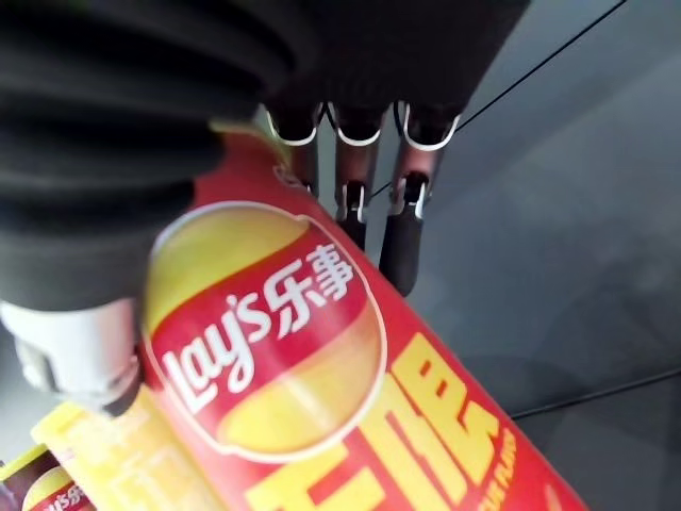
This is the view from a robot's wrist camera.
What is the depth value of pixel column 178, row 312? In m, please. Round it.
0.07 m
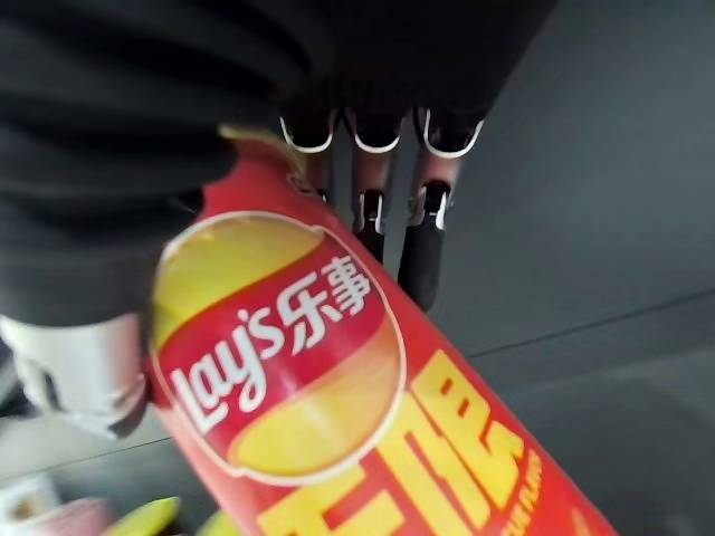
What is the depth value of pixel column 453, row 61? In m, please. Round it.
0.06 m
